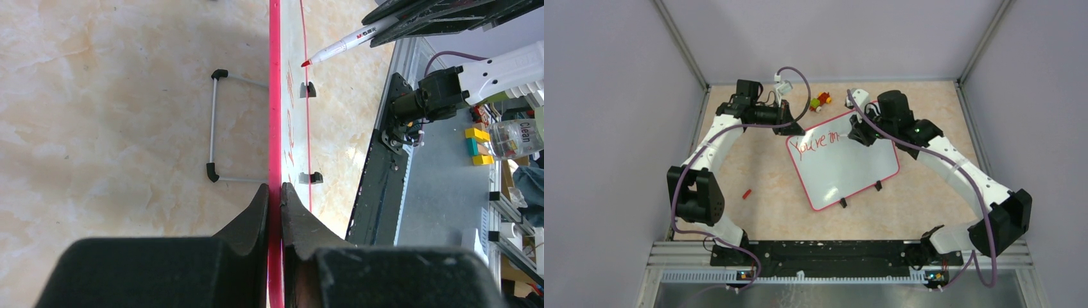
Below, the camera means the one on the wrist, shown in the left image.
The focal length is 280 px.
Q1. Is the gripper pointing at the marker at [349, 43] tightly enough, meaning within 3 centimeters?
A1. no

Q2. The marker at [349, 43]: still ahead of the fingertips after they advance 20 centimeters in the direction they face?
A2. no

